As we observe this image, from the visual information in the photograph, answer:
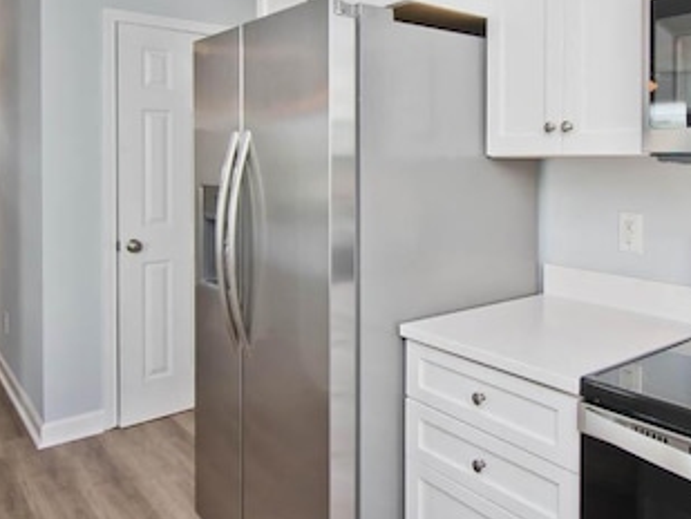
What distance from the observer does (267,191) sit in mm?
2020

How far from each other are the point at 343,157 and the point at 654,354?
2.96 ft

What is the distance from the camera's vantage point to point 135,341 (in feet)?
12.4

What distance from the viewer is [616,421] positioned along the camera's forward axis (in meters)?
1.32

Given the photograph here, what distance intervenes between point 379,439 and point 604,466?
71cm

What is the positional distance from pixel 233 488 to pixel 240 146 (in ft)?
3.66

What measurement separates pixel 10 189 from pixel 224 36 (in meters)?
2.53

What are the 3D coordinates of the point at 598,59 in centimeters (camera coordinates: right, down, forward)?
(65, -52, 162)

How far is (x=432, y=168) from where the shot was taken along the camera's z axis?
1.91 metres

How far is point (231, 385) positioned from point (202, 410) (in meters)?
0.29

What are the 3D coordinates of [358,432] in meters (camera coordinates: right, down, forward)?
(0.05, 0.45, 1.89)

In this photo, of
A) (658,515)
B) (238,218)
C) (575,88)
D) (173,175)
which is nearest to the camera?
(658,515)

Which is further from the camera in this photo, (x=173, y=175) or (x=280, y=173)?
(x=173, y=175)

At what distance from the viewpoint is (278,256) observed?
1.99 m

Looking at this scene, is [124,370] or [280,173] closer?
[280,173]

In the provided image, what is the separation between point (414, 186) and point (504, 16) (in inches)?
22.6

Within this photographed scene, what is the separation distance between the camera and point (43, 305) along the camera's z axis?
3.53 metres

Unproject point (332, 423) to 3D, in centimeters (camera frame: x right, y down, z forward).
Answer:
(-2, 42, 185)

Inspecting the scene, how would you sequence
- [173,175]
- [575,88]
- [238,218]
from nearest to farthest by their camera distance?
1. [575,88]
2. [238,218]
3. [173,175]

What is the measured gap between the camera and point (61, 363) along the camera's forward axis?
11.8ft

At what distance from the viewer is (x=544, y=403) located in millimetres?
1488

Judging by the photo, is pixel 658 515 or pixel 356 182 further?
pixel 356 182

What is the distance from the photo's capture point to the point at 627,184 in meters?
1.91
